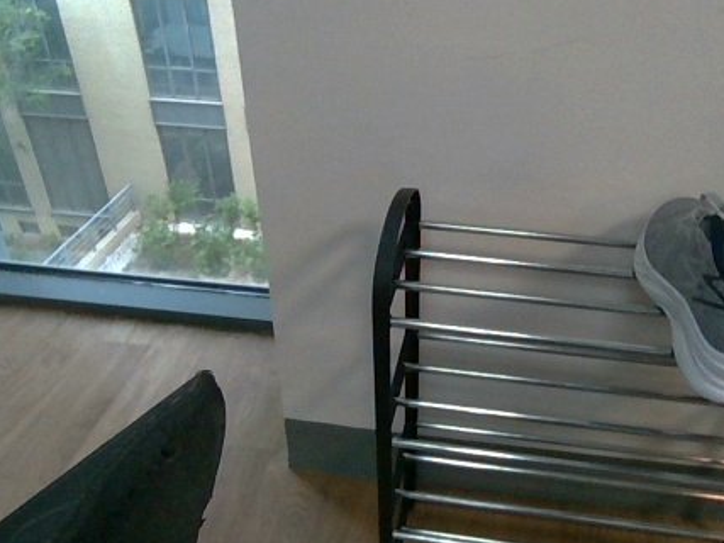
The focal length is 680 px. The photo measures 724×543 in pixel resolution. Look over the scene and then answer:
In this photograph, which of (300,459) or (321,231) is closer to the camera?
(321,231)

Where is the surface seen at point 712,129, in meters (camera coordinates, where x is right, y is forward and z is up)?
(0.315, 0.574, 0.127)

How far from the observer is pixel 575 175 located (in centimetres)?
62.3

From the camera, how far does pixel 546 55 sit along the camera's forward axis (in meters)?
0.57

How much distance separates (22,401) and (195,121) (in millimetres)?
589

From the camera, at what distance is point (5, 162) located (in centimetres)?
144.5

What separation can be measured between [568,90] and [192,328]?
1.02 m

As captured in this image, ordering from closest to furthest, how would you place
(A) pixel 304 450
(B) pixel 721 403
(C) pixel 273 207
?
(B) pixel 721 403
(C) pixel 273 207
(A) pixel 304 450

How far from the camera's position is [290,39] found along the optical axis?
626 mm

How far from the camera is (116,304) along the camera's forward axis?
56.63 inches

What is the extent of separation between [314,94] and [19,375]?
0.98m

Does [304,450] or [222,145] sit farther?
[222,145]

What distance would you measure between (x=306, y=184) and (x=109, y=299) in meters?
0.89

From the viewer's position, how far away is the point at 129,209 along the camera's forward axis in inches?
56.47

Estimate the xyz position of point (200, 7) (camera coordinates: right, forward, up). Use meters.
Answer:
(-0.265, 1.140, 0.438)

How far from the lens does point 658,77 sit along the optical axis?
0.56 meters

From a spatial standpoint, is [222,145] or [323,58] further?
[222,145]

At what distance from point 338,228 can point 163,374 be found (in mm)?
703

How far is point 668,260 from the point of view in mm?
508

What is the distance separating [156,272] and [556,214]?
1.07 meters

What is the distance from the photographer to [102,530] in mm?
74

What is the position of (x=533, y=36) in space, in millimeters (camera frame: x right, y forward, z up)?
(148, 569, 204)

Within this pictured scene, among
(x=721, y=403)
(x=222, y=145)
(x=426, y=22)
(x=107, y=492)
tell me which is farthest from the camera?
(x=222, y=145)
